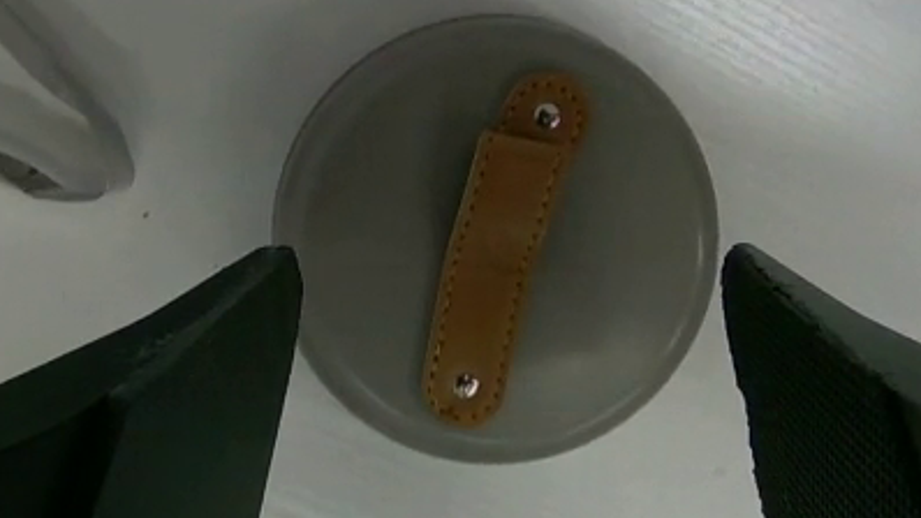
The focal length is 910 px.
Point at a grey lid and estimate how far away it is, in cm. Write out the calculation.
Location: (380, 153)
Edges: (448, 24), (552, 454)
Span in pixels = sqrt((552 - 448)^2 + (454 - 24)^2) = 442 px
Actual span: about 10.3 cm
Distance = focal length * actual span / span in pixels = 910 * 10.3 / 442 = 21.2 cm
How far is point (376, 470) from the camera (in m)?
0.228
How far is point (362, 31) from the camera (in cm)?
22.2
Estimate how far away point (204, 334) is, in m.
0.106
